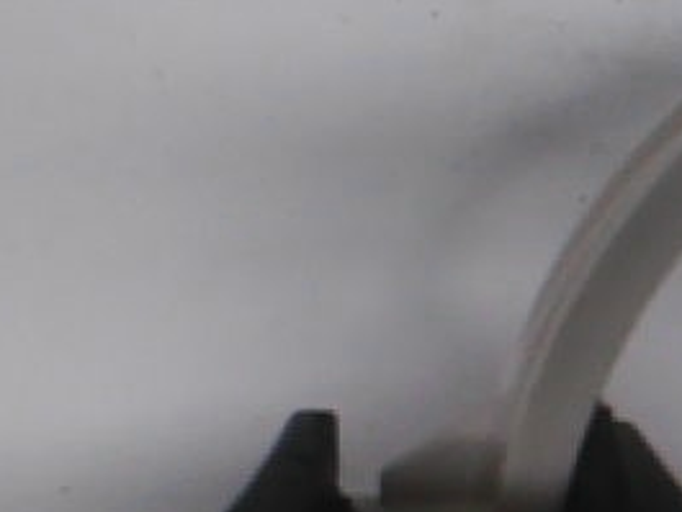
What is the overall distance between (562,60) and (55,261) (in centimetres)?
8.7

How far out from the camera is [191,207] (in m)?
0.20

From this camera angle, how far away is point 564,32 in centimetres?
20.3

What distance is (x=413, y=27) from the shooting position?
0.20 m

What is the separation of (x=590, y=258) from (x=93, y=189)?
105 millimetres

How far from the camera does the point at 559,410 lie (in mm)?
120

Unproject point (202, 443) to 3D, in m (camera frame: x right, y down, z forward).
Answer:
(-0.022, 0.030, 0.204)

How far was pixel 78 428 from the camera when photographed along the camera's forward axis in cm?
20.5

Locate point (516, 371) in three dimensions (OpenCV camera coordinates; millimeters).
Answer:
(18, 12, 127)

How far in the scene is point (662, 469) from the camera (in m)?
0.11

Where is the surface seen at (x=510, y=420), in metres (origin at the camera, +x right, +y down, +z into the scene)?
(0.016, 0.016, 0.122)

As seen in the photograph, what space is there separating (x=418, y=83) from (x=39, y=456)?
8.4 centimetres

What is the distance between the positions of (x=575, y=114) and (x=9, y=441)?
0.340 ft

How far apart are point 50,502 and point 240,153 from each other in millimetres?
62

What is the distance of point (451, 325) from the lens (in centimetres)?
20.3

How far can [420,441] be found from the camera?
0.20 meters

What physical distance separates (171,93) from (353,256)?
39 millimetres

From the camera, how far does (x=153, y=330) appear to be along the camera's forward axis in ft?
0.67
